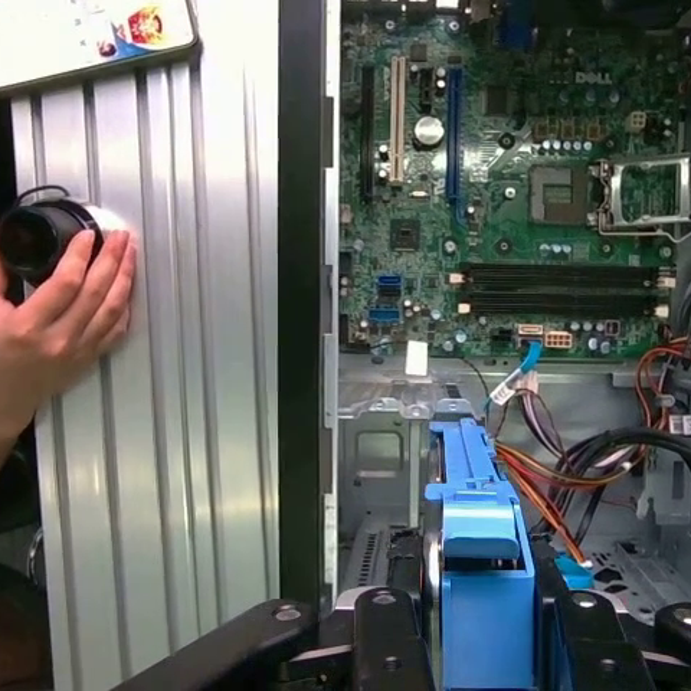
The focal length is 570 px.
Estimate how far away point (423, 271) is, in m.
0.415
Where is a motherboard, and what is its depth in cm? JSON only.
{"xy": [482, 136], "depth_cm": 41.0}
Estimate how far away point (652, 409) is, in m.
0.421
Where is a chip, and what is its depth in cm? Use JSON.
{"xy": [403, 229], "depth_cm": 41.2}
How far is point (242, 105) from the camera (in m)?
0.424
